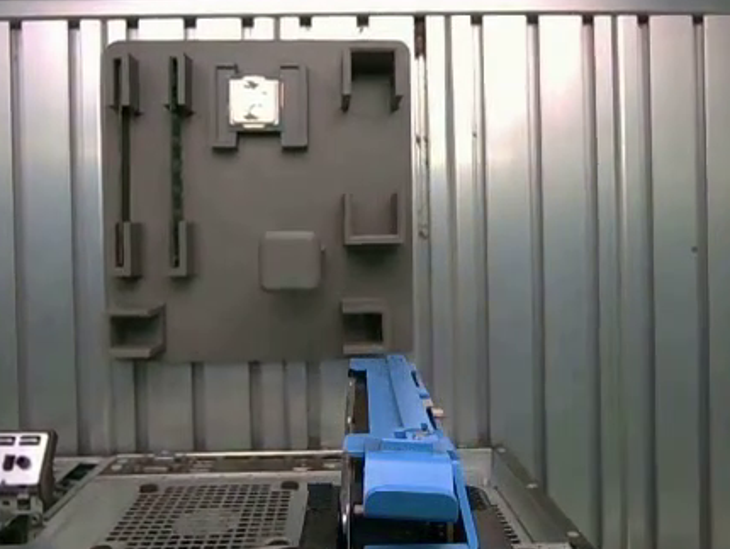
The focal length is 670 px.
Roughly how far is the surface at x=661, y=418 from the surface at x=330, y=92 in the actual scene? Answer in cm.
About 32.8 centimetres.
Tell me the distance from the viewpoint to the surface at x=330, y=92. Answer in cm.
About 45.5 centimetres.
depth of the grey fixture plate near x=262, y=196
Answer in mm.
About 455 millimetres.
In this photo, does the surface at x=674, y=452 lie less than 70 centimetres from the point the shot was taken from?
Yes.
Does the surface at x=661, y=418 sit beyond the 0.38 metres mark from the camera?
Yes.
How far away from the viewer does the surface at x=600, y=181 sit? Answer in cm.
About 47.4 centimetres.
